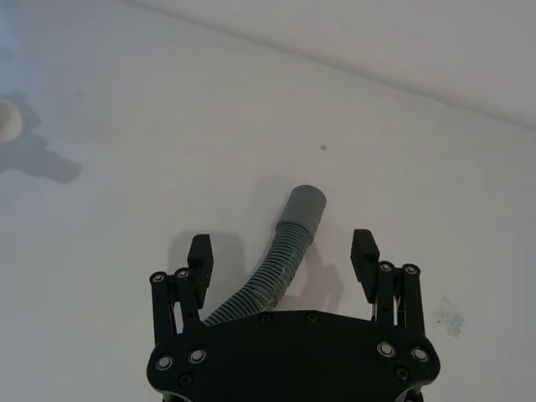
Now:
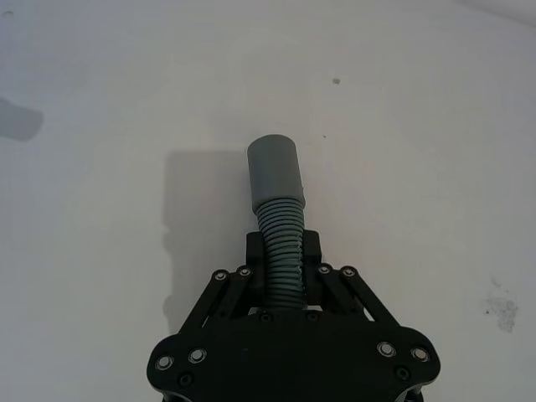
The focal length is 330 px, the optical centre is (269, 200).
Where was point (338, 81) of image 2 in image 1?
[325, 148]
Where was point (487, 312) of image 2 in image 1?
[439, 321]
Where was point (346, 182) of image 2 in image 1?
[326, 219]
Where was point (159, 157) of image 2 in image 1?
[185, 195]
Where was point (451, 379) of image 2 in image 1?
hidden
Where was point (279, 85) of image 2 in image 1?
[277, 147]
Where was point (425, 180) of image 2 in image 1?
[388, 219]
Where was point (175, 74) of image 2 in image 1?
[200, 138]
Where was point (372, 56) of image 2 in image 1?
[349, 129]
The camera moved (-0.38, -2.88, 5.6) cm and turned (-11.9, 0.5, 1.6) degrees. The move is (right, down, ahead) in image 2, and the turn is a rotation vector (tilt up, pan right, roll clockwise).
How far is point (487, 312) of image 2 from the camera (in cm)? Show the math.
In image 1: (439, 321)
Lens distortion: small
Corrected for the turn = (439, 321) rotated by (11.9, -0.5, -1.6) degrees = (429, 243)
Shift in y = 243 - 312 = -69 px
Pixels from centre = 243 - 200 = 43 px
Depth = (focal length * move down - pixels from centre * move ahead) / shift = (330 * (-2.88) - 43 * 5.6) / (-69) = (-950.4 - 240.8) / (-69) = -1191.2 / (-69) = 17.3 cm
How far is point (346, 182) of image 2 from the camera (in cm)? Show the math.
In image 1: (326, 219)
Lens distortion: small
Corrected for the turn = (326, 219) rotated by (11.9, -0.5, -1.6) degrees = (323, 149)
Shift in y = 149 - 182 = -33 px
Pixels from centre = 149 - 200 = -51 px
Depth = (focal length * move down - pixels from centre * move ahead) / shift = (330 * (-2.88) - (-51) * 5.6) / (-33) = (-950.4 - (-285.6)) / (-33) = -664.8 / (-33) = 20.1 cm
